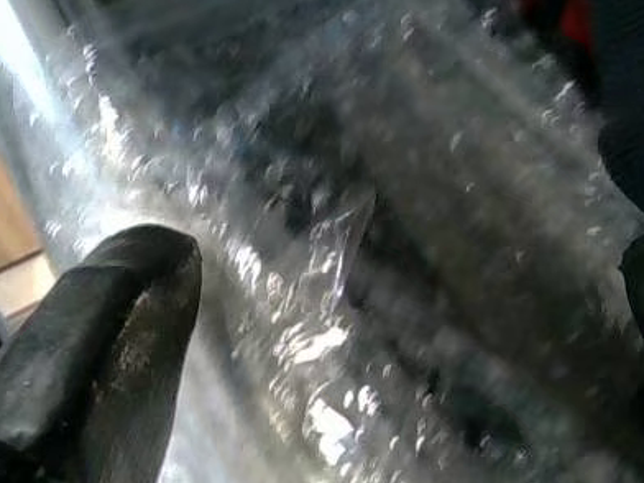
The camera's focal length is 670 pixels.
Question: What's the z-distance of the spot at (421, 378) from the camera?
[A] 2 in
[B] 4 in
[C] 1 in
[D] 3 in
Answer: [B]

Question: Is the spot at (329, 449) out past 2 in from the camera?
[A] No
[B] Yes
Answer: [B]

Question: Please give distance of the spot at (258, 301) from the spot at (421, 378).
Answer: 1 in

